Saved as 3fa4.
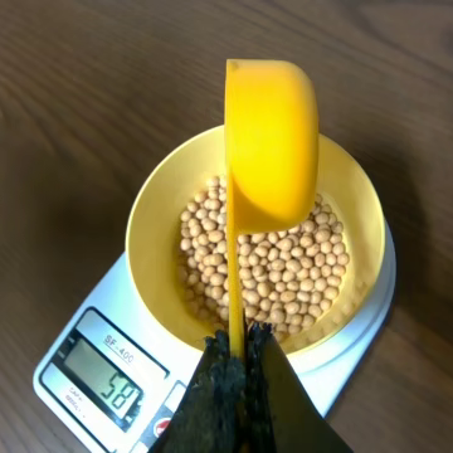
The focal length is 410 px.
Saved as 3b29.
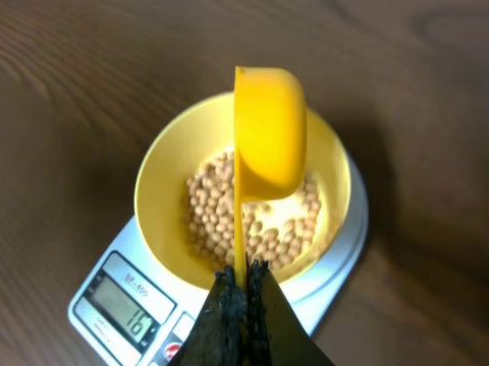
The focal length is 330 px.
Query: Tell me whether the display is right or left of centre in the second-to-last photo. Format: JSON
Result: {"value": "left"}
